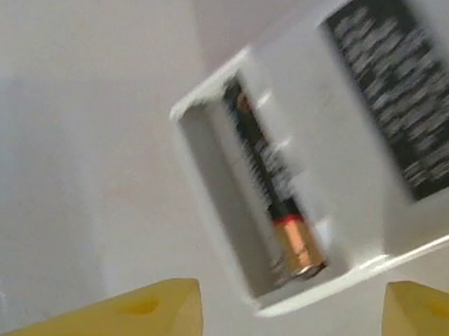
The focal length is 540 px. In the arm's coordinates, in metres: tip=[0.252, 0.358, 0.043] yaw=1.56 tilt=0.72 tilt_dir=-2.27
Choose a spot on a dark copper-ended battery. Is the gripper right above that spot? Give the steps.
Dark copper-ended battery: at (305, 259)
Spot straight below the gripper: (326, 285)
Gap right in the picture: about -0.005 m
Gap up in the picture: about 0.005 m
Picture right, in the arm's axes = (cos(yaw), sin(yaw)) = (cos(1.56), sin(1.56)) = (0.011, 1.000)
Picture up, in the arm's axes = (-sin(yaw), cos(yaw)) = (-1.000, 0.011)
Move = gap right * picture right + gap up * picture up = -0.005 * (0.011, 1.000) + 0.005 * (-1.000, 0.011) = (-0.005, -0.005) m
Target = tip + move = (0.252, 0.358) + (-0.005, -0.005) = (0.247, 0.353) m
Distance to move = sqrt((-0.005)^2 + (-0.005)^2) = 0.007 m
Lined up (within 0.02 m)? 0.007 < 0.02, so yes
